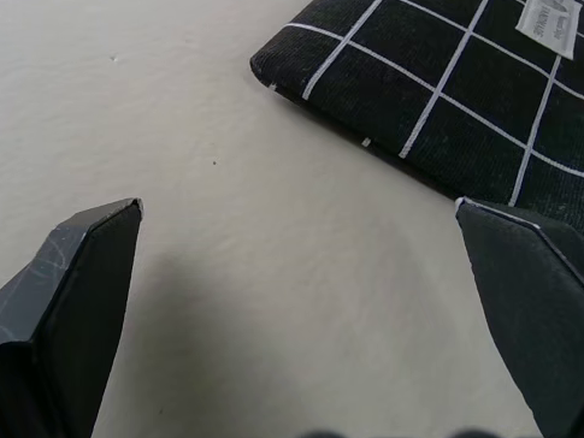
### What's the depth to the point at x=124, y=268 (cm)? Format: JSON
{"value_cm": 9.3}

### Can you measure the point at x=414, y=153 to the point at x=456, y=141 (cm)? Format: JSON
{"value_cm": 1.6}

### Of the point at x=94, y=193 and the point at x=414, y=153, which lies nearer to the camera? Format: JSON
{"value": "point at x=94, y=193"}

